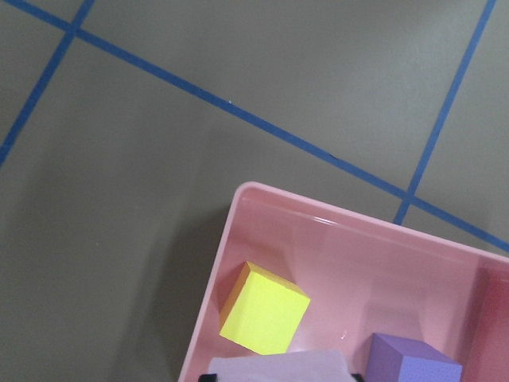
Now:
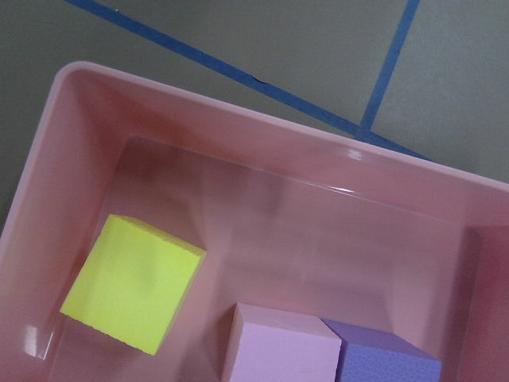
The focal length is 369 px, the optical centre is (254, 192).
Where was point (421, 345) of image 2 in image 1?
[442, 350]
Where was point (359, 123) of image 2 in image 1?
[406, 190]
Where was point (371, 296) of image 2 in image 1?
[410, 316]
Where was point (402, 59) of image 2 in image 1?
[440, 140]
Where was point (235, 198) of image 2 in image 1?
[317, 246]
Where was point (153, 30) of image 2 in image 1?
[258, 118]
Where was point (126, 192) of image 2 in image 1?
[240, 242]
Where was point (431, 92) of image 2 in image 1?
[459, 166]
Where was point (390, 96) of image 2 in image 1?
[430, 169]
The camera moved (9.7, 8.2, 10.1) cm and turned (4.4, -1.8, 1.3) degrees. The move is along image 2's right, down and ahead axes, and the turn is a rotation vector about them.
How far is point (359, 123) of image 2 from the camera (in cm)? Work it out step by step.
Same point in image 1: (406, 190)
Lens distortion: small
Corrected for the turn = (406, 190) rotated by (-4.4, 1.8, -1.3) degrees = (420, 215)
Parallax in y = 215 − 123 = 92 px
Pixels from centre = 215 − 192 = 23 px
Depth = (focal length × move down − pixels from centre × move ahead) / parallax = (369 × 8.2 − 23 × 10.1) / 92 = (3025.8 − 232.3) / 92 = 2793.5 / 92 = 30.4 cm
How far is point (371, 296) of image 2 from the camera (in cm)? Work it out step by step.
Same point in image 1: (410, 316)
Lens distortion: small
Corrected for the turn = (410, 316) rotated by (-4.4, 1.8, -1.3) degrees = (432, 347)
Parallax in x = 432 − 371 = 61 px
Pixels from centre = 432 − 254 = 178 px
Depth = (focal length × move right − pixels from centre × move ahead) / parallax = (369 × 9.7 − 178 × 10.1) / 61 = (3579.3 − 1797.8) / 61 = 1781.5 / 61 = 29.2 cm
